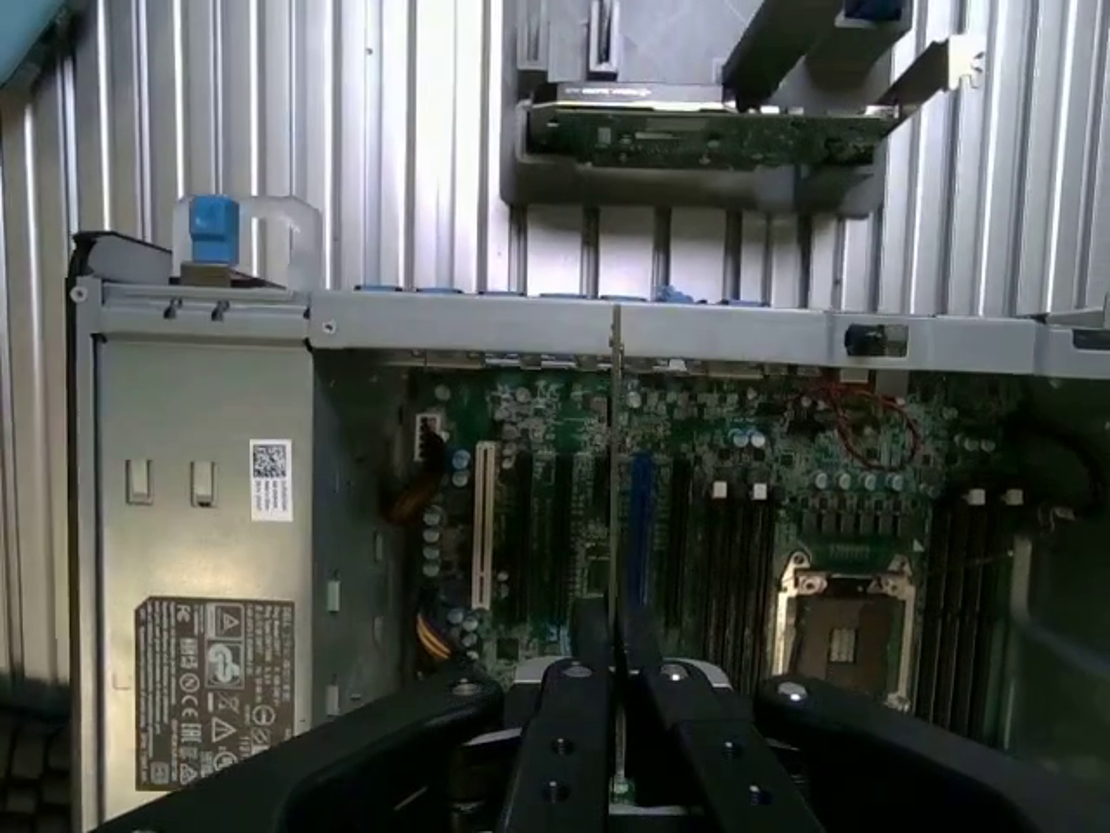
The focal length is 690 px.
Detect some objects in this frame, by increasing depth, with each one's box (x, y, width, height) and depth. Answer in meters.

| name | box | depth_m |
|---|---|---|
| green circuit board | [529, 104, 369, 66] | 0.314 |
| green circuit board | [413, 368, 605, 319] | 0.357 |

